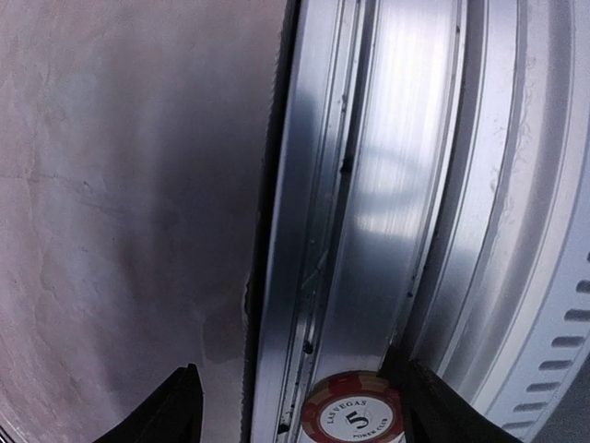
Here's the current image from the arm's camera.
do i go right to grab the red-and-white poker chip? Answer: Yes.
